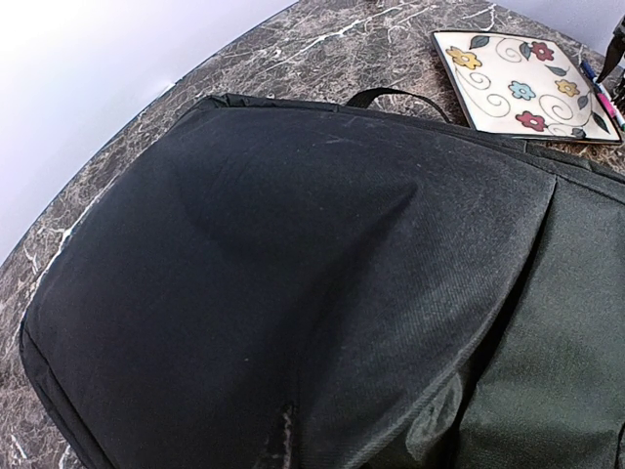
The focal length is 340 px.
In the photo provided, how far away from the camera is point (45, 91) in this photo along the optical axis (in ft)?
1.067

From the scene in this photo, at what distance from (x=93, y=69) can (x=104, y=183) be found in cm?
16.7

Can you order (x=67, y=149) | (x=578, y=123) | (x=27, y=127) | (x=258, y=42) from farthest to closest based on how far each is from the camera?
(x=258, y=42)
(x=67, y=149)
(x=27, y=127)
(x=578, y=123)

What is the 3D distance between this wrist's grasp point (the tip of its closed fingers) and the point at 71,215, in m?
0.419

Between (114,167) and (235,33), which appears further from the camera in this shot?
(235,33)

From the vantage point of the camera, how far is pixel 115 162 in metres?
0.392

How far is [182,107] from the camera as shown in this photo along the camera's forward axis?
16.30 inches

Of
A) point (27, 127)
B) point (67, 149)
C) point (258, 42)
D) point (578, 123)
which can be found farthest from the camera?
point (258, 42)

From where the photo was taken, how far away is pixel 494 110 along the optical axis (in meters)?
0.308

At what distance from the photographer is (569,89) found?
0.307m

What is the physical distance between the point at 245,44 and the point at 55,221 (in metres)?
0.386

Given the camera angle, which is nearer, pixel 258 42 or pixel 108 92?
pixel 108 92

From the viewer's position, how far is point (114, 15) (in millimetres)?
337

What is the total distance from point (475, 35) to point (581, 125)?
194mm

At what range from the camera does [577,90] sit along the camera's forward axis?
0.990ft

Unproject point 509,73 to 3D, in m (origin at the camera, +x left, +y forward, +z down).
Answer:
(-0.259, 0.334, -0.204)

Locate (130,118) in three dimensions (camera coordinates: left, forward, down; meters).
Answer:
(0.270, 0.452, -0.182)

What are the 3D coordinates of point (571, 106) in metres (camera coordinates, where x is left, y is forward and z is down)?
(-0.326, 0.296, -0.156)

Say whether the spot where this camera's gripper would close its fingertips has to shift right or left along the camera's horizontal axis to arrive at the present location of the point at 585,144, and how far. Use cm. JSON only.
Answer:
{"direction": "right", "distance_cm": 32.0}

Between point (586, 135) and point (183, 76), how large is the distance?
570 mm

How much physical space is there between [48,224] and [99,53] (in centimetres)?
24.7

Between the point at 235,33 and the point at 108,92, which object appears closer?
the point at 108,92

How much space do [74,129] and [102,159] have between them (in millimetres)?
70

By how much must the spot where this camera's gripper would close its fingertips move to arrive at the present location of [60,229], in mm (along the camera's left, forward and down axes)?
(324, 268, -63)

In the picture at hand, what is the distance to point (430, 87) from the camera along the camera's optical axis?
35.2cm

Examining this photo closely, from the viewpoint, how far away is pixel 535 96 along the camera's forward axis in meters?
0.311
